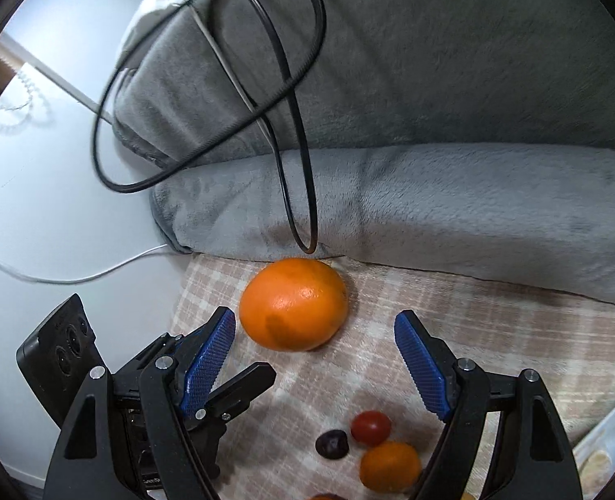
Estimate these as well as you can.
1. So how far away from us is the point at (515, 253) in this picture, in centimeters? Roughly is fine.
roughly 10cm
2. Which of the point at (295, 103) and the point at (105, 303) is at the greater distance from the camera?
the point at (105, 303)
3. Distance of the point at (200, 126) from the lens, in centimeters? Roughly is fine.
roughly 19cm
